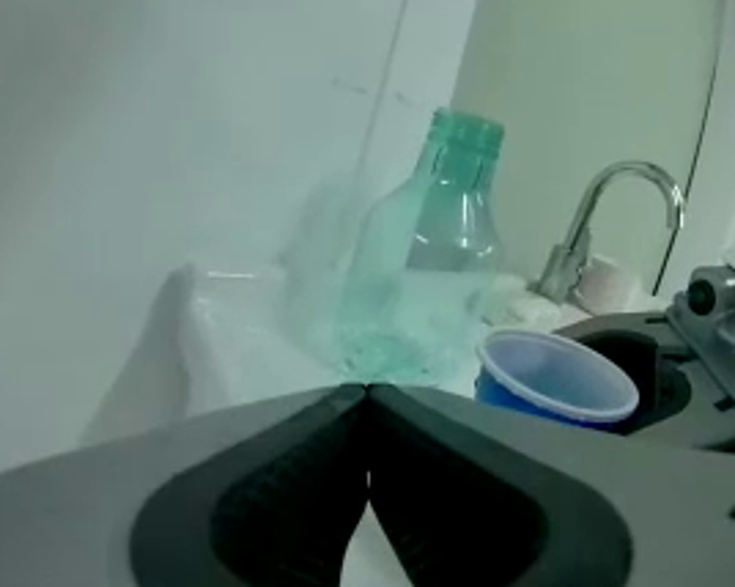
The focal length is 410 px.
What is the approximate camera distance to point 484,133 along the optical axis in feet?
1.022

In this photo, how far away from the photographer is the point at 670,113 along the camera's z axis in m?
1.112

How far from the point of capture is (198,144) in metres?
0.328

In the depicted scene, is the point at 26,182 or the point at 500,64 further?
the point at 500,64

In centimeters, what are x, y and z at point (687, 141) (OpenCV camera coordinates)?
(122.1, -50.8, 126.5)

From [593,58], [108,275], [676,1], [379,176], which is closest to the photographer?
[108,275]

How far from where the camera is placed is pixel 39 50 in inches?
9.07

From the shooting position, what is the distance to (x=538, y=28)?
65.8cm

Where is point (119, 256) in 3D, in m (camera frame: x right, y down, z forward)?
(-0.221, -0.024, 0.338)

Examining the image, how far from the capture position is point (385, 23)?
1.163 ft

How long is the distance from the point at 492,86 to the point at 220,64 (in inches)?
20.79

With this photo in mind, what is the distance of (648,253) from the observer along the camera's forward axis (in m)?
1.361

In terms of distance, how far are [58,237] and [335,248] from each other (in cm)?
26.9

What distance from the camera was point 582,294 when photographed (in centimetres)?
68.6

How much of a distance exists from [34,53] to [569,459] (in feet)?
1.290

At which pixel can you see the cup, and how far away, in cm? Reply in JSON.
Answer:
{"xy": [558, 377], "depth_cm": 20.4}

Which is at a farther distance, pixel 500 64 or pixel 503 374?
pixel 500 64

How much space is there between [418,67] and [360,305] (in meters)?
0.259
